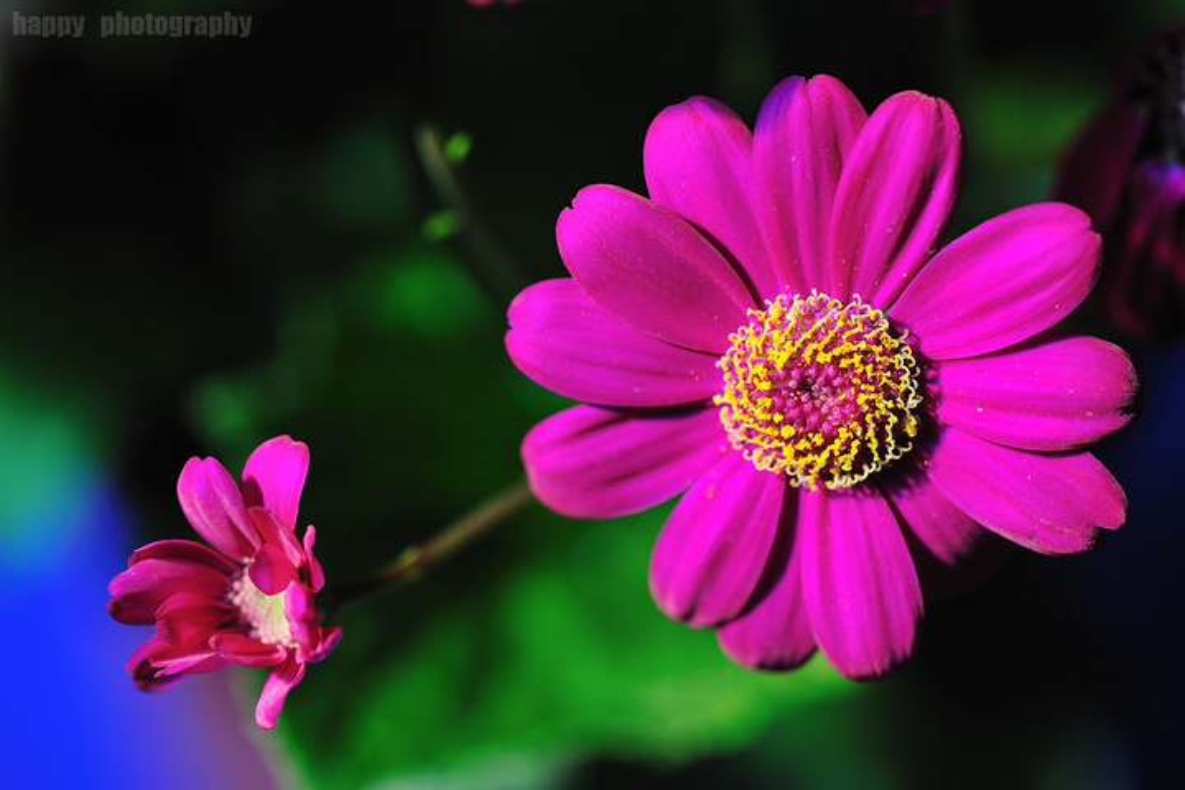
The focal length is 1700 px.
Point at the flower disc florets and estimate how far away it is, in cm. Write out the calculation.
Pixel: (820, 390)
Endpoints: (724, 354), (917, 428)
Apparent size = sqrt((917 - 724)^2 + (428 - 354)^2) = 207 px
Physical size ≈ 1.5 cm
Depth = focal length * physical size / apparent size = 1700 * 1.5 / 207 = 12.3 cm
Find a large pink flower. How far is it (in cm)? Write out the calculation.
Pixel: (818, 372)
Endpoints: (562, 254), (1124, 511)
Apparent size = sqrt((1124 - 562)^2 + (511 - 254)^2) = 618 px
Physical size ≈ 4.5 cm
Depth = focal length * physical size / apparent size = 1700 * 4.5 / 618 = 12.4 cm
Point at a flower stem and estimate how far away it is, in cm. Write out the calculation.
Pixel: (430, 550)
Endpoints: (323, 616), (529, 491)
Apparent size = sqrt((529 - 323)^2 + (616 - 491)^2) = 241 px
Physical size ≈ 1.9 cm
Depth = focal length * physical size / apparent size = 1700 * 1.9 / 241 = 13.4 cm
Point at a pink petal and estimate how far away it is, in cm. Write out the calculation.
Pixel: (803, 173)
Endpoints: (794, 293), (813, 78)
Apparent size = sqrt((813 - 794)^2 + (293 - 78)^2) = 216 px
Physical size ≈ 1.5 cm
Depth = focal length * physical size / apparent size = 1700 * 1.5 / 216 = 11.8 cm
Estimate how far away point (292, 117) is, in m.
0.20
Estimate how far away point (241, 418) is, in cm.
17.6
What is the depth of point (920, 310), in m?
0.12
